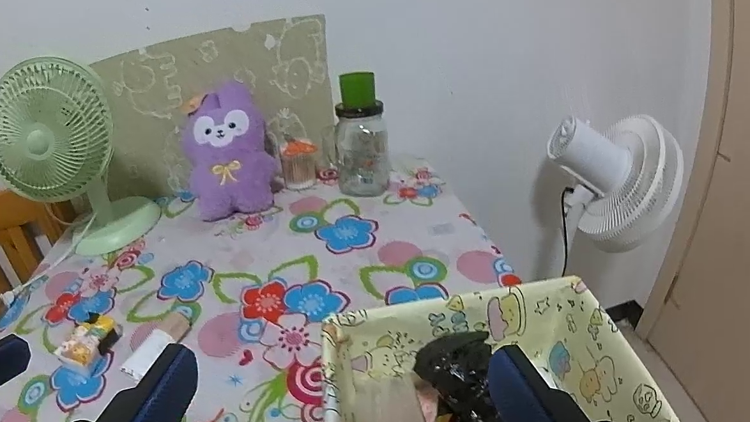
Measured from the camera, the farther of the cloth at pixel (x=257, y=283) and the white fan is the white fan.
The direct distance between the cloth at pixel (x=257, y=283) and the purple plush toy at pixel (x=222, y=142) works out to 24.7 centimetres.
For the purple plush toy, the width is 12.1 centimetres.
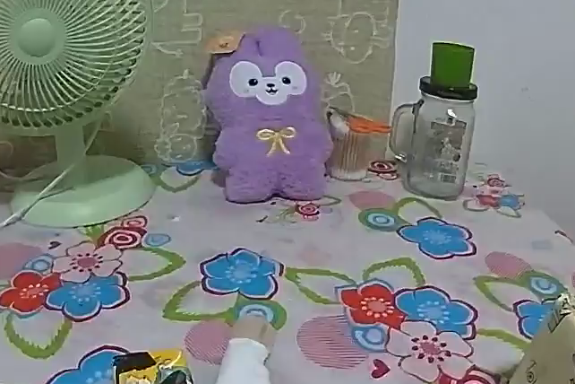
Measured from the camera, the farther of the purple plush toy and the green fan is the purple plush toy.
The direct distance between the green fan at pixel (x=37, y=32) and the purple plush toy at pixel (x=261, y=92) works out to 27.4 centimetres.
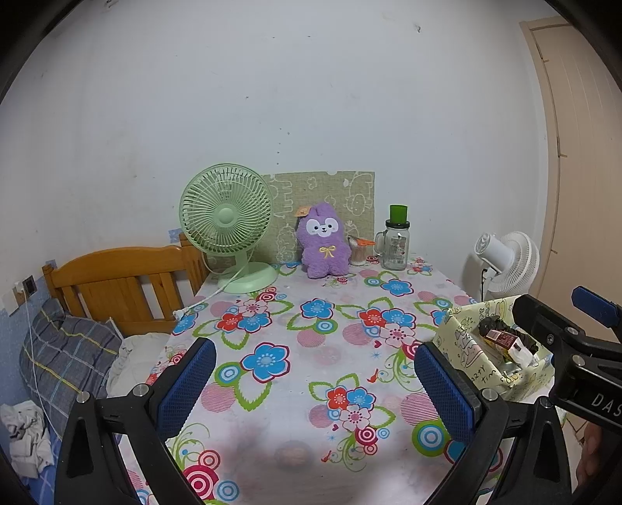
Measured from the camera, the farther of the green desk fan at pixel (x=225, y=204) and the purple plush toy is the purple plush toy.
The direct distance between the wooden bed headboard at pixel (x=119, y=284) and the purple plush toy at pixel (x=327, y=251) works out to 77.9 centimetres.
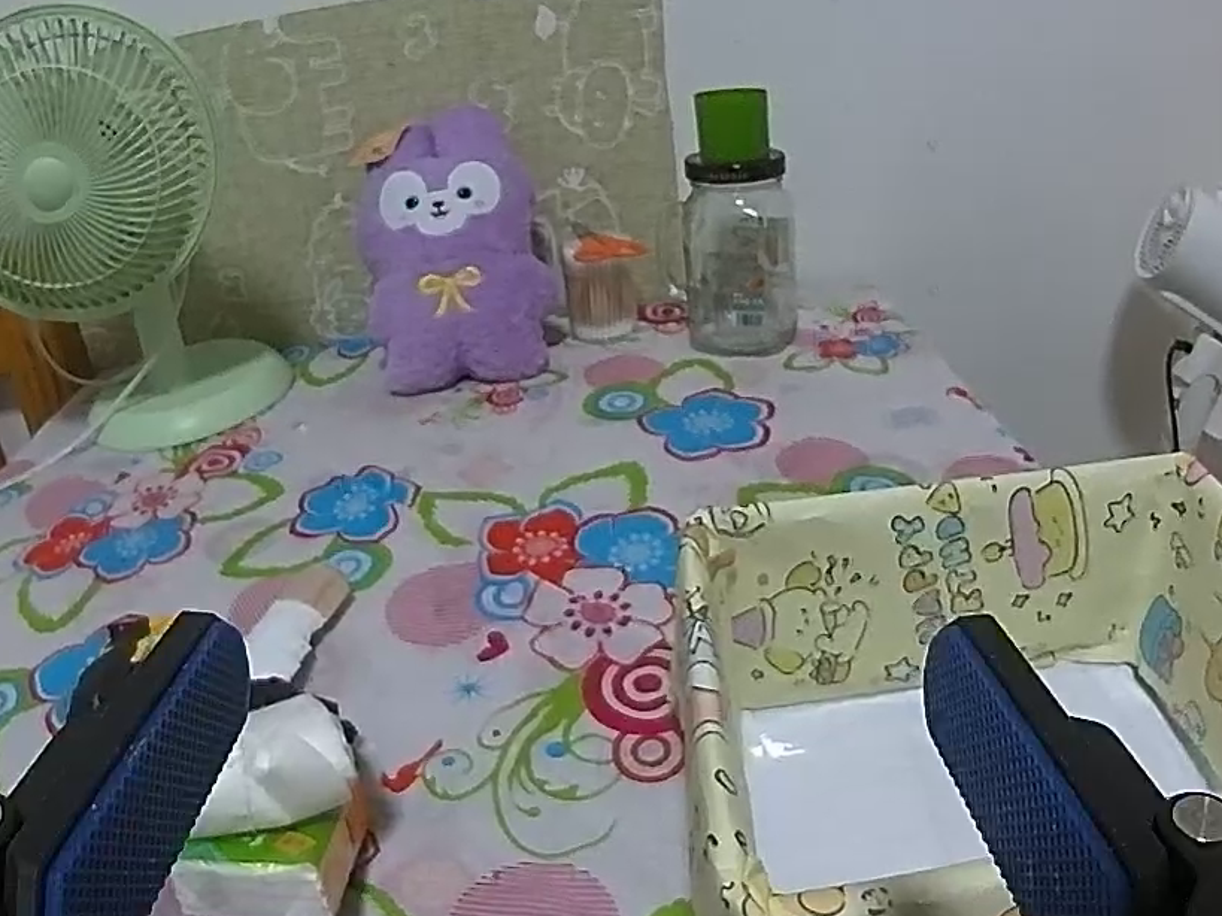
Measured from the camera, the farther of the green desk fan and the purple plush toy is the purple plush toy.
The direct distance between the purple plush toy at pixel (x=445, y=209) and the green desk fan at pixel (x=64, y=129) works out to 28.0 centimetres.
